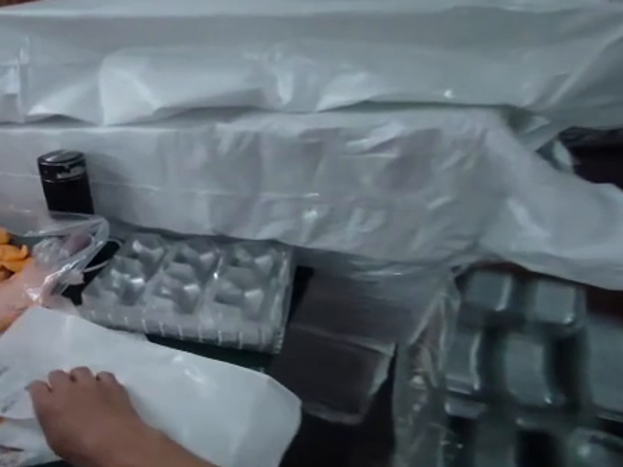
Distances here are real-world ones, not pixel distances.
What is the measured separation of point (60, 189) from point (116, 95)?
0.170m

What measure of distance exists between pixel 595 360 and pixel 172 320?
3.076ft

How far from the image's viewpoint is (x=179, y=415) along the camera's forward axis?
0.375 meters

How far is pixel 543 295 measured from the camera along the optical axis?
123.3 cm

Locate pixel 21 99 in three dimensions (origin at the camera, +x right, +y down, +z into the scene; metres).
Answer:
(-0.348, -0.250, 0.509)

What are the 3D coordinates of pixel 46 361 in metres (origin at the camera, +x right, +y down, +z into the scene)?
(-0.241, 0.177, 0.391)

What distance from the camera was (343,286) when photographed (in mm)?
679

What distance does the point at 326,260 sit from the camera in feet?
2.100

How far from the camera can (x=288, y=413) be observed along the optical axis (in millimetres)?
430

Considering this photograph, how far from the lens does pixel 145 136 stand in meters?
0.516

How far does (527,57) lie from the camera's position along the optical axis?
48.6 cm

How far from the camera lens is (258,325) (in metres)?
0.468

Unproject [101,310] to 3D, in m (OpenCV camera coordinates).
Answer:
(-0.209, 0.115, 0.463)

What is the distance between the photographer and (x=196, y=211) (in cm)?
57.8
